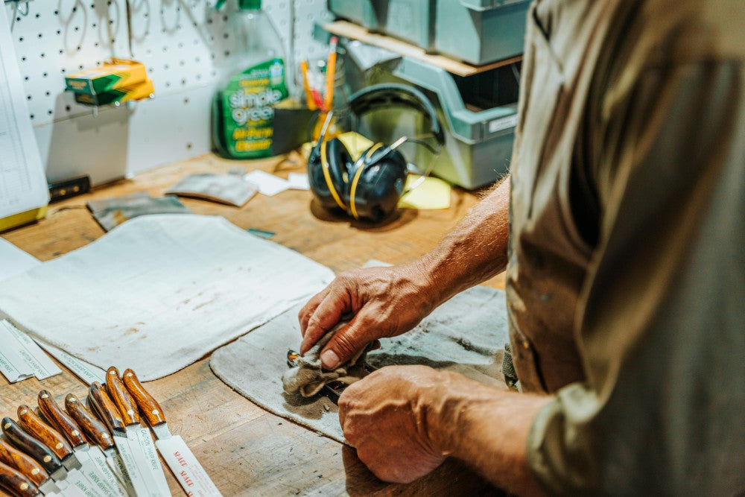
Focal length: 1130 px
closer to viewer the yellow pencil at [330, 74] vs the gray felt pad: The gray felt pad.
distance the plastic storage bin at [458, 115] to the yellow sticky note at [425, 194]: 0.12 m.
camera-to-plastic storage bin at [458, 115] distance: 1.56 m.
